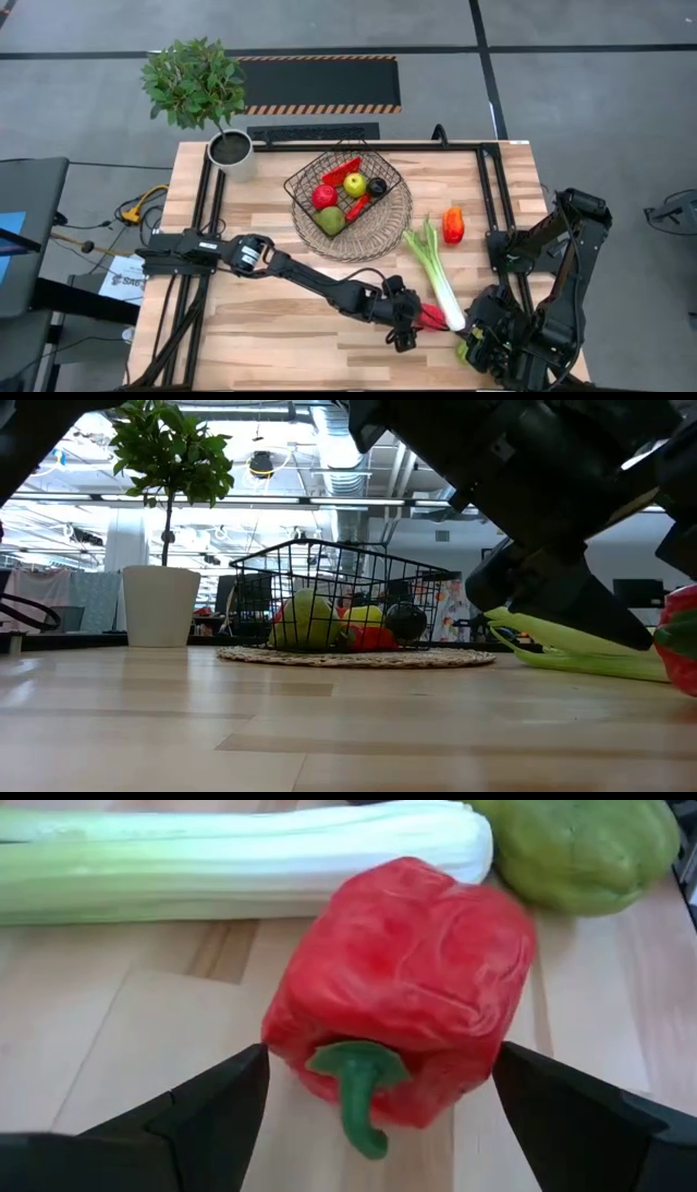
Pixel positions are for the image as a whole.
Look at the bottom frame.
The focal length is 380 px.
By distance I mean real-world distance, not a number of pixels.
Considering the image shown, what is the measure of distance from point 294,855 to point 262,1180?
0.11m

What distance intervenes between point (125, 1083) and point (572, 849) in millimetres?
200

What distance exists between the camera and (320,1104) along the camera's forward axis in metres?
0.14

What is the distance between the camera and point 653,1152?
0.189ft

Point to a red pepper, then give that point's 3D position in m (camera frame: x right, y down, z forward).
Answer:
(407, 992), at (0.013, -0.001, 0.085)

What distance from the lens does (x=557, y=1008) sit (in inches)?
6.72

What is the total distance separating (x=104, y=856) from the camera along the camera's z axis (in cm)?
12.5

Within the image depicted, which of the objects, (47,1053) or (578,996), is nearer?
(47,1053)

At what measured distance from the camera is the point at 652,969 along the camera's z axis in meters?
0.19

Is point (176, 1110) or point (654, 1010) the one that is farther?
point (654, 1010)

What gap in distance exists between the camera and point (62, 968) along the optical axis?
14.3 cm

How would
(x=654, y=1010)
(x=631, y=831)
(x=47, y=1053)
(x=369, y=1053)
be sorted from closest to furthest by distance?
(x=369, y=1053)
(x=47, y=1053)
(x=631, y=831)
(x=654, y=1010)

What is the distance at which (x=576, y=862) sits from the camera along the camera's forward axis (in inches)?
6.30

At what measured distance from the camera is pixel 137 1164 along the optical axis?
1.99 inches

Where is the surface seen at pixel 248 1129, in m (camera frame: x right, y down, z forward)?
(-0.024, 0.032, 0.089)

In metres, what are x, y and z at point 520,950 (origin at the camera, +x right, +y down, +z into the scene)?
(0.042, -0.011, 0.093)

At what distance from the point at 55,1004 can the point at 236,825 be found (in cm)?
9.5

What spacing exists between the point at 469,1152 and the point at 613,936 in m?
0.14
